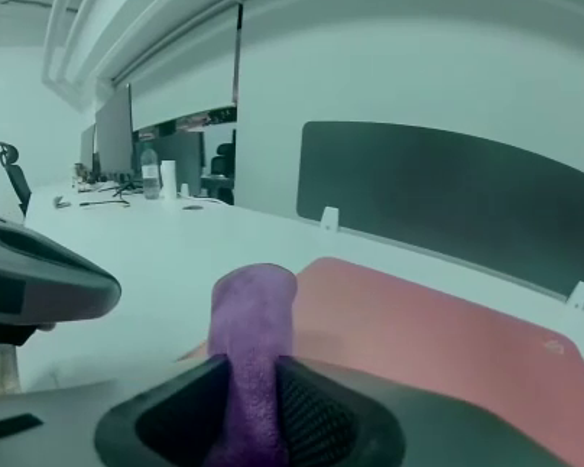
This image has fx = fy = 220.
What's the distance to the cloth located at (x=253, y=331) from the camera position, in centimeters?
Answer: roughly 10.7 centimeters
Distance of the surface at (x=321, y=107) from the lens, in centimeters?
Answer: roughly 73.5 centimeters
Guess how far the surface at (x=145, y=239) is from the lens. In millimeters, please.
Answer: roughly 370 millimeters
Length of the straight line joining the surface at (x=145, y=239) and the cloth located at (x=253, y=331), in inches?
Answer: roughly 14.9 inches
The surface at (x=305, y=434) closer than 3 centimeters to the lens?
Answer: no
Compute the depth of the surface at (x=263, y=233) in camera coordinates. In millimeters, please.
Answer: roughly 471 millimeters
